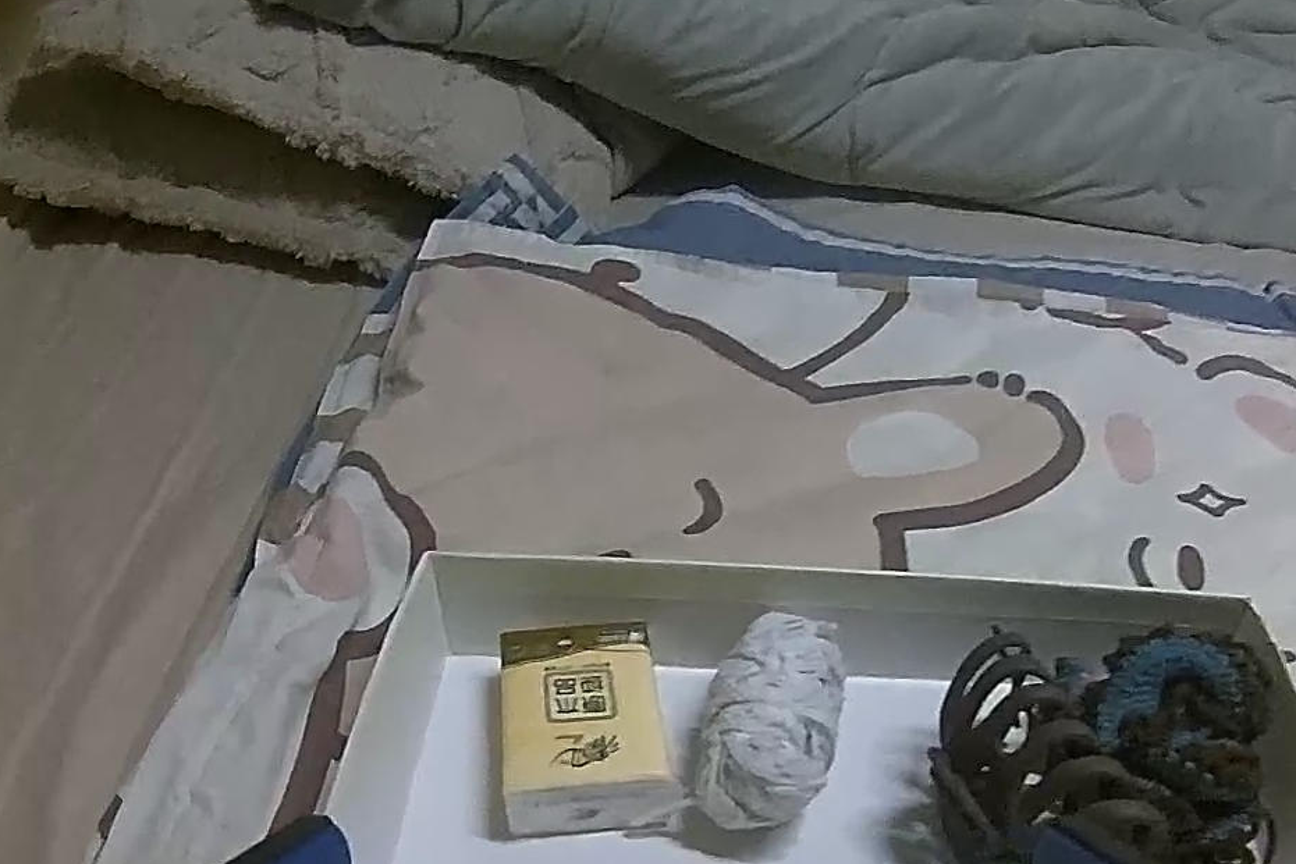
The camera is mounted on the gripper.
### Would a ruler show the yellow pack seen at 581,725 as wider than 0.1 m?
No

### From the grey-white yarn ball seen at 766,739, how far is the white tray seen at 835,589? Measure in meters.
About 0.076 m

### Work out which of the grey duvet seen at 975,29 and the yellow pack seen at 581,725 is closer to the camera.
The yellow pack

### Which object has the greater depth, the white tray seen at 835,589 or the grey-white yarn ball seen at 766,739?
The white tray

### Quick one: is the grey-white yarn ball seen at 766,739 under 0.1 m wide?
Yes

